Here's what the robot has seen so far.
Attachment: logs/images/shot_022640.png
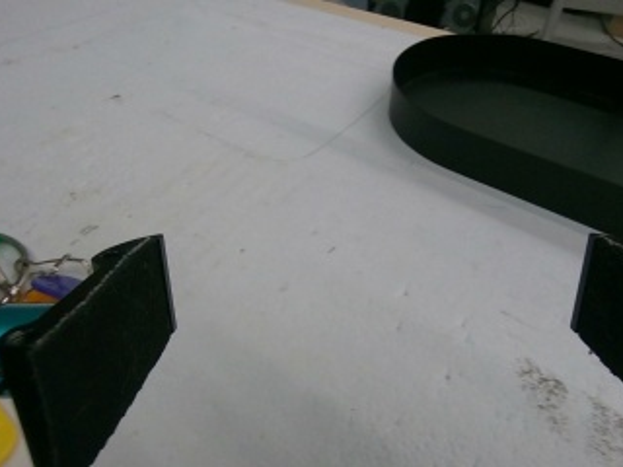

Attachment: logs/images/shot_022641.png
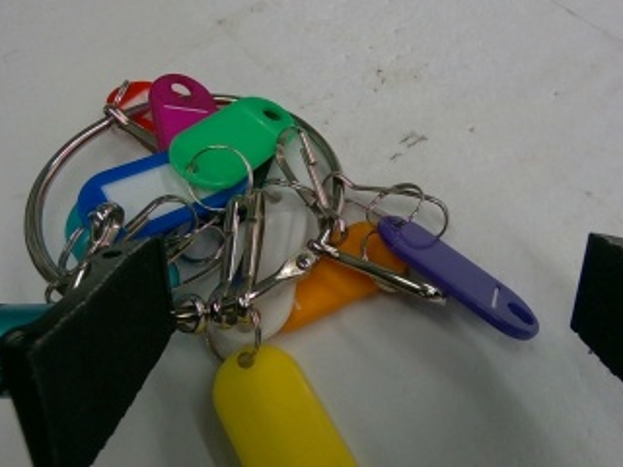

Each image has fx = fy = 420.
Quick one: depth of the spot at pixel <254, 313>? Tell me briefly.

10 centimeters, roughly.

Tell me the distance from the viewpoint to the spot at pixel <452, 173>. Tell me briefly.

Approximately 14 centimeters.

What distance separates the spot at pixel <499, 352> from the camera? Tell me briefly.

Roughly 11 centimeters.

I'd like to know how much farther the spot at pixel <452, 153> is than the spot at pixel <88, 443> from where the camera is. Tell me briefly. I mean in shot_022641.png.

The spot at pixel <452, 153> sits 8 centimeters further back.

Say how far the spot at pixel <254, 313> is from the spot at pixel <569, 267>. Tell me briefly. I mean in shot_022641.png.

Estimated: 9 centimeters.

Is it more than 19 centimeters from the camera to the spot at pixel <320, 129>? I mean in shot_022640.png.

yes

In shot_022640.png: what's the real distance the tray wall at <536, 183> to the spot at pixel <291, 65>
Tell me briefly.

About 22 centimeters, straight-line.

